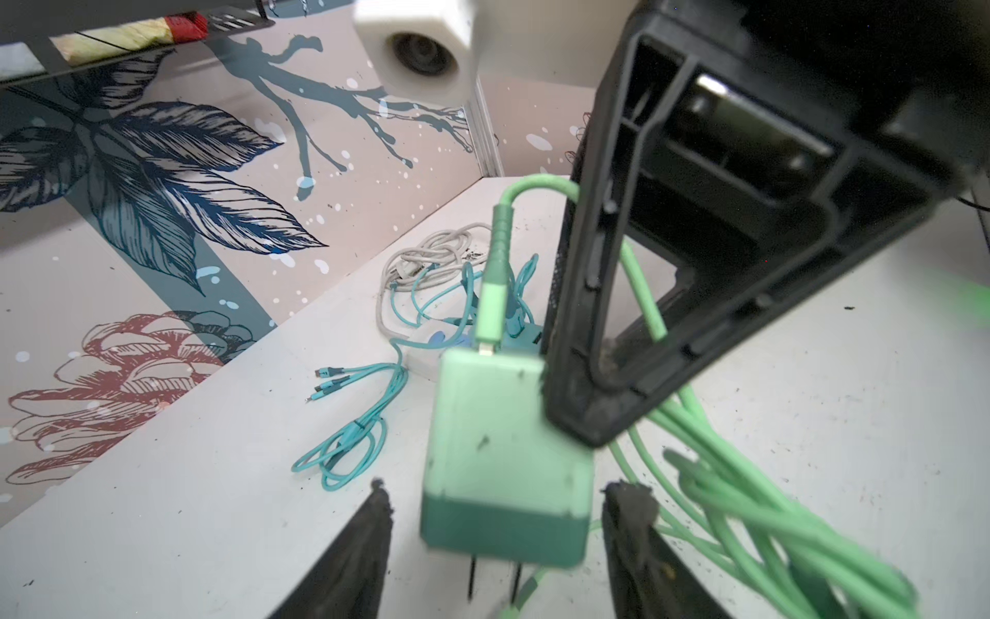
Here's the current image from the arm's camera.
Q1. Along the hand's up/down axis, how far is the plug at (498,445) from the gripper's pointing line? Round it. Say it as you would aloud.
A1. Up two centimetres.

